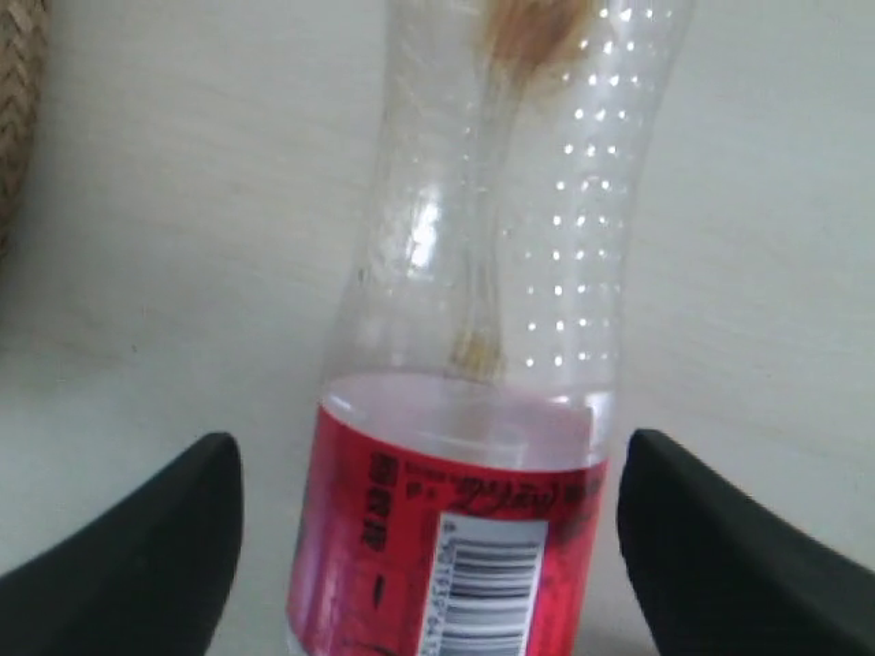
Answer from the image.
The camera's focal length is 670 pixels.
Prompt: Name the horizontal direction in the image that the wicker wastebasket should be moved to align with the gripper.
Response: Right

Prompt: For the bottle near (460, 454) to reach the location of the wicker wastebasket near (32, 34), what distances along the camera's left/right, up/down and forward/back are needed? (Unit: cm)
Response: 10.5 cm to the left; 9.3 cm up; 5.5 cm forward

